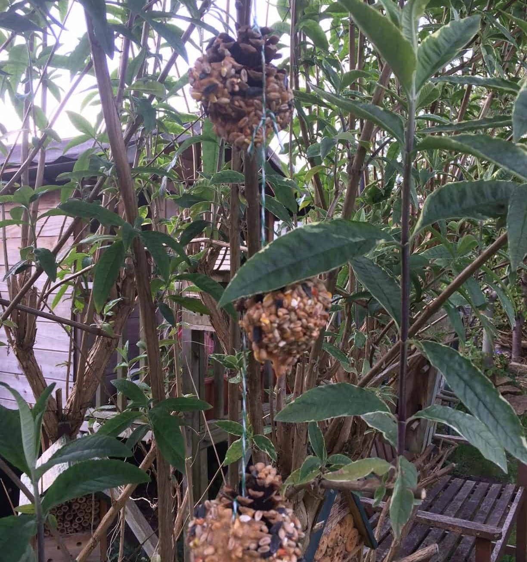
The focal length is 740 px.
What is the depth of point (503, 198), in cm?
44.9
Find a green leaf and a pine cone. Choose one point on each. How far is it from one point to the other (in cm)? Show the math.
Green leaf: at (302, 256), depth ≈ 41.1 cm
Pine cone: at (241, 86), depth ≈ 44.2 cm
Difference in the image plane ≈ 10.9 cm
Depth difference = 44.2 - 41.1 = 3.1 cm
Distance = √(difference in the image plane² + depth difference²) = √(10.9² + 3.1²) = 11.3 cm
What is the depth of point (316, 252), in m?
0.413
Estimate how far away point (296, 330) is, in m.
0.419
